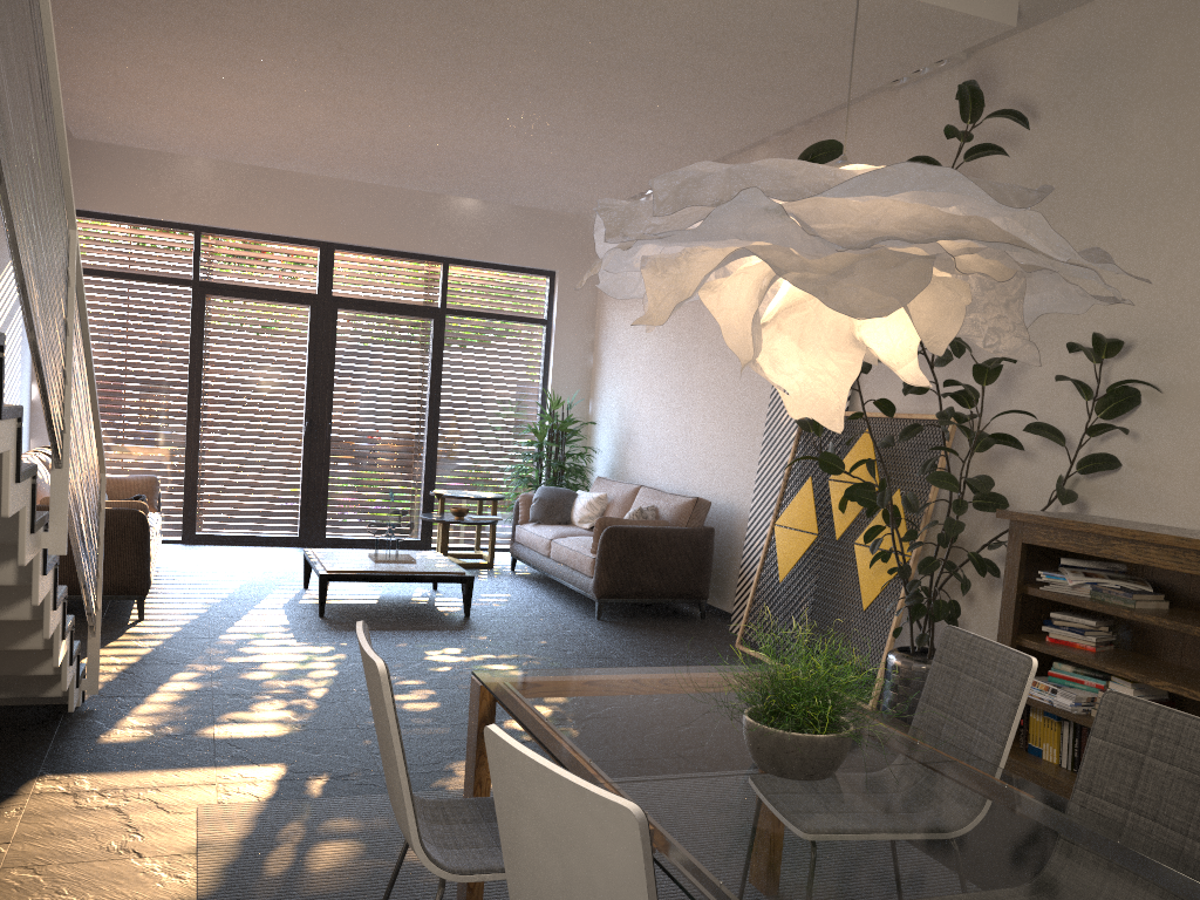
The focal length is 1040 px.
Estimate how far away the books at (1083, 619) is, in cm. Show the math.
Opposite edges: (1049, 617), (1110, 624)
True size ~ 26.8 cm
Size in the image = sqrt((1110 - 1049)**2 + (624 - 617)**2) = 61 px
Distance = focal length * true size / size in the image = 1040 * 26.8 / 61 = 456.9 cm
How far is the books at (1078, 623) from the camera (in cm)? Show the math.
Opposite edges: (1049, 619), (1110, 631)
True size ~ 26.9 cm
Size in the image = sqrt((1110 - 1049)**2 + (631 - 619)**2) = 62 px
Distance = focal length * true size / size in the image = 1040 * 26.9 / 62 = 451.2 cm
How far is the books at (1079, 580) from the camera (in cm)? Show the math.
Opposite edges: (1037, 579), (1109, 579)
True size ~ 31.1 cm
Size in the image = 1109 - 1037 = 72 px
Distance = focal length * true size / size in the image = 1040 * 31.1 / 72 = 449.2 cm
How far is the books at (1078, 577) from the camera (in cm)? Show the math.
Opposite edges: (1038, 575), (1108, 579)
True size ~ 30.5 cm
Size in the image = sqrt((1108 - 1038)**2 + (579 - 575)**2) = 70 px
Distance = focal length * true size / size in the image = 1040 * 30.5 / 70 = 453.1 cm
